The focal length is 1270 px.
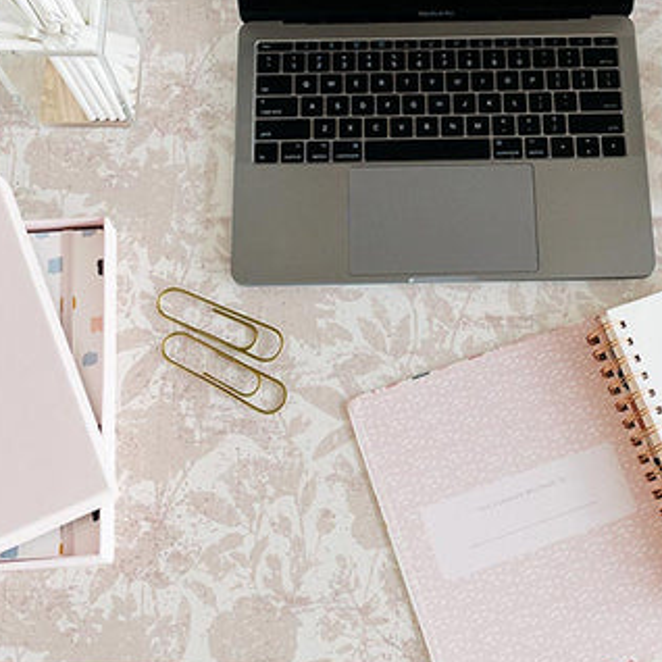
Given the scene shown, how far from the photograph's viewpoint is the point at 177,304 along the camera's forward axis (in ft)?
3.53

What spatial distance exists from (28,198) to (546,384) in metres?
0.47

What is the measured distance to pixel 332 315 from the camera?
106cm

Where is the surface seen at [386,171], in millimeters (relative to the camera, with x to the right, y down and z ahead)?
(48, -137, 1082)

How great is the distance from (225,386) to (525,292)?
26cm

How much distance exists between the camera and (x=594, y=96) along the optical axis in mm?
1081

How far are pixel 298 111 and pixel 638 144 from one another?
0.30 metres

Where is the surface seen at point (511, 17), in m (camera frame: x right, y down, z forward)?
(0.16, -0.28, 1.10)

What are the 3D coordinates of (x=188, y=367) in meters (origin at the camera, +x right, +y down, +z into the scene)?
(-0.12, 0.03, 1.06)

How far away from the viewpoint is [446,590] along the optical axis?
99 cm

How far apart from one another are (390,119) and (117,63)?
0.24 m

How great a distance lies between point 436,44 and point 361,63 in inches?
2.7

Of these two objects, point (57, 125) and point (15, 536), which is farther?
point (57, 125)

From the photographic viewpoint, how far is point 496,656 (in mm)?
974

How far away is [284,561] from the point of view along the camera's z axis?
1.01 meters

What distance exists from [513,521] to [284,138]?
1.24 feet

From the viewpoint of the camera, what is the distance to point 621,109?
1.08m

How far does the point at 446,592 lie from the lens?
39.0 inches

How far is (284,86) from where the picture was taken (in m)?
1.11

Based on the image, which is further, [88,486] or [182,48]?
[182,48]
